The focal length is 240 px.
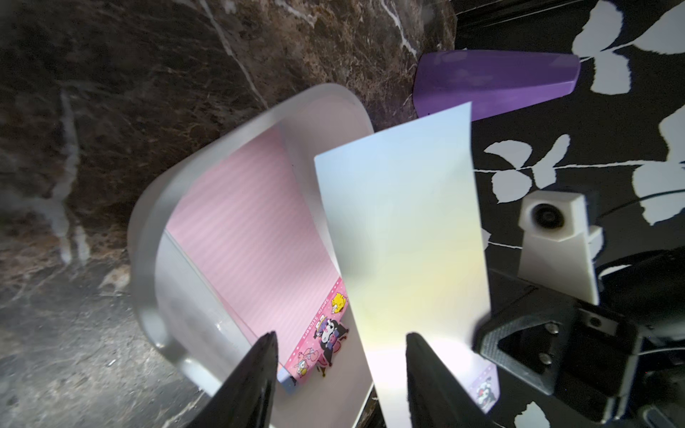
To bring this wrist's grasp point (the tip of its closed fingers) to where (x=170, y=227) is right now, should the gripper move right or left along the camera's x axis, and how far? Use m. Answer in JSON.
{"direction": "left", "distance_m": 0.089}

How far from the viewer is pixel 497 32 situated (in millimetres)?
559

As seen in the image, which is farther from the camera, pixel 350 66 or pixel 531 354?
pixel 350 66

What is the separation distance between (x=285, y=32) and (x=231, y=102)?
0.240ft

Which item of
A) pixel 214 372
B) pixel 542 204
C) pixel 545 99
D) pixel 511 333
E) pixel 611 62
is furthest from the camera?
pixel 611 62

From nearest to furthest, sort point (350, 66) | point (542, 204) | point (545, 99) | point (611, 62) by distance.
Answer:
1. point (542, 204)
2. point (350, 66)
3. point (545, 99)
4. point (611, 62)

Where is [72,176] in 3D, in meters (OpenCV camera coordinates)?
(-0.116, -0.013, 0.106)

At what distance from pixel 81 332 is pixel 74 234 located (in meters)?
0.044

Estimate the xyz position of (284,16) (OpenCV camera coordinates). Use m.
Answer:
(-0.039, -0.136, 0.183)

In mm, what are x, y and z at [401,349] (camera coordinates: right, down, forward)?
(34, 68, 123)

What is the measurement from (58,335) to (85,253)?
0.116 ft

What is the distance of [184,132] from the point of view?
0.454 ft

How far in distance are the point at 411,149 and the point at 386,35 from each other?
27.1 centimetres

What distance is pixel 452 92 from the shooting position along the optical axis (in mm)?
360

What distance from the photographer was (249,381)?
0.227ft

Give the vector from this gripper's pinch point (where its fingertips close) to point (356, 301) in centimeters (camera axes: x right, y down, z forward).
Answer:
(0.9, -1.0, 1.5)

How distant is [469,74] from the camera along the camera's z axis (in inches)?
13.88

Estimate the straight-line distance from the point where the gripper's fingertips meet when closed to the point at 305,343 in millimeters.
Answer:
150

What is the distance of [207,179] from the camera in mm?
144

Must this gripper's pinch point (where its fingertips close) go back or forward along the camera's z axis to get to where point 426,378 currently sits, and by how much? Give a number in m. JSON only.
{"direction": "back", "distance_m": 0.022}

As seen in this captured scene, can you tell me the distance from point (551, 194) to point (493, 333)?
0.110 meters

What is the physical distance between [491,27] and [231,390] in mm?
776

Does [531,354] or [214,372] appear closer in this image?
[214,372]

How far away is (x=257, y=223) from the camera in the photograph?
0.173 m

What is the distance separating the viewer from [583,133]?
487 millimetres

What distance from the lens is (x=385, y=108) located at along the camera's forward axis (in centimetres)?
32.4

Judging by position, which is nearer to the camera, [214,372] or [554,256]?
[214,372]
